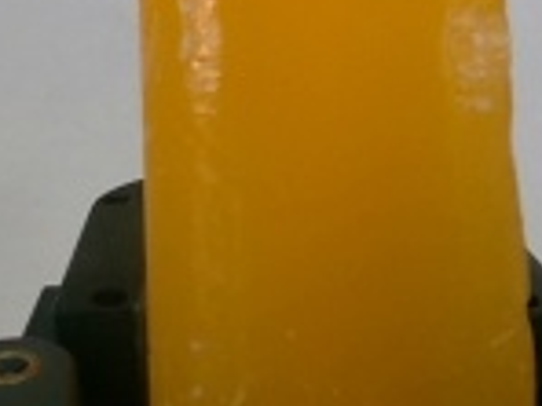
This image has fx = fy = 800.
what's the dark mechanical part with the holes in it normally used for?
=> gripping and holding things
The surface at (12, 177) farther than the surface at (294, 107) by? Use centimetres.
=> 12.0
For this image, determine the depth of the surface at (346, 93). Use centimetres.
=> 7.2
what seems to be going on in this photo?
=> a gripper seems to be holding or closing in on a shiny orange object.
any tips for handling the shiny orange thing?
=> hold it by its sides with a steady, gentle grip, since the smooth surface could be slippery.
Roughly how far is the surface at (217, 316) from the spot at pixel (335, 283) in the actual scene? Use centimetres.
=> 1.1
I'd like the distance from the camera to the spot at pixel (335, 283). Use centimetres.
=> 7.0
